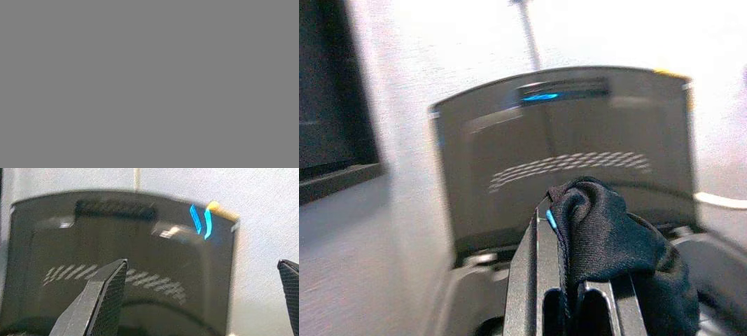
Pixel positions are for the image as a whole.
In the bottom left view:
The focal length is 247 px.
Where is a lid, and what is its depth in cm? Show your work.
Location: (164, 255)
Opposite edges: (7, 265), (229, 291)
Span in pixels = √((229 − 7)² + (291 − 265)²) = 224 px
True span ≈ 40.0 cm
Distance from the camera = focal length × true span ÷ span in pixels = 247 × 40.0 ÷ 224 = 44.1 cm
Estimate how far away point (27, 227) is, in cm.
44.7
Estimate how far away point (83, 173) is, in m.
0.591
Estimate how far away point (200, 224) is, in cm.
40.6
